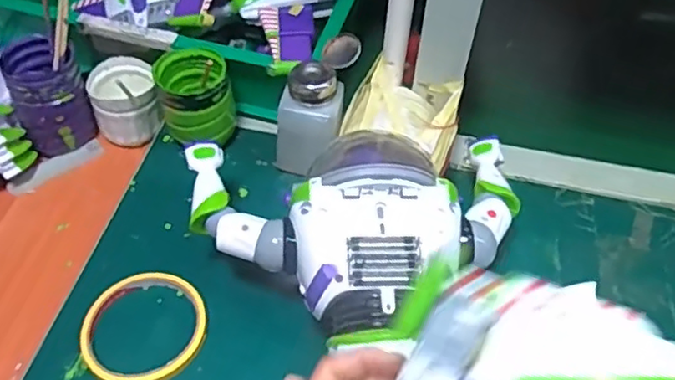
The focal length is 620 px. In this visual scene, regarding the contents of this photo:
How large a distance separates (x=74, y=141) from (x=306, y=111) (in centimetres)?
22.6

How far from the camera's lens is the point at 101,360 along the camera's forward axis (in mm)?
438

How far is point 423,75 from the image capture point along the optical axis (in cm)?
52.0

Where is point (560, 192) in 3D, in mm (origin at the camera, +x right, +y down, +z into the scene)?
(205, 2, 582)

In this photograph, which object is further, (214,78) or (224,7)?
(224,7)

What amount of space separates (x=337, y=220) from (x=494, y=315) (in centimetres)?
18.9

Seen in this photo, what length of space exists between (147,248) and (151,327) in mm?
75

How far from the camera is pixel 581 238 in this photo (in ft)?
1.799

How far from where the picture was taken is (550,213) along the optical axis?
563mm

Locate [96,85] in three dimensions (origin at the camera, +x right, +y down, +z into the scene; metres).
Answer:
(-0.226, -0.098, 0.574)

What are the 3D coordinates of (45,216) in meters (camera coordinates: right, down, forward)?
(-0.254, 0.023, 0.538)

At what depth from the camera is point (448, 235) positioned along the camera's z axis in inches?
17.06

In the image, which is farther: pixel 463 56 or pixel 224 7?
pixel 224 7

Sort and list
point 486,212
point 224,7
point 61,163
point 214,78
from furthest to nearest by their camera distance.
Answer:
1. point 224,7
2. point 61,163
3. point 214,78
4. point 486,212

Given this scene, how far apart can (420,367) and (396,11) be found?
0.315 m

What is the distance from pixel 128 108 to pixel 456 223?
1.010ft

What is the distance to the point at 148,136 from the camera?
1.949 ft

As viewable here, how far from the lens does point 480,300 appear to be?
25.7 centimetres

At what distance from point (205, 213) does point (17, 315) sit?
0.579ft

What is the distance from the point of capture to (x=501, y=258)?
524mm

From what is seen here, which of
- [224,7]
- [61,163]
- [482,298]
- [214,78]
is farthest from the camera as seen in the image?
[224,7]

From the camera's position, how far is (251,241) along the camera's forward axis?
0.439 meters

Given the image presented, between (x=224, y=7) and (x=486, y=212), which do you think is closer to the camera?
(x=486, y=212)
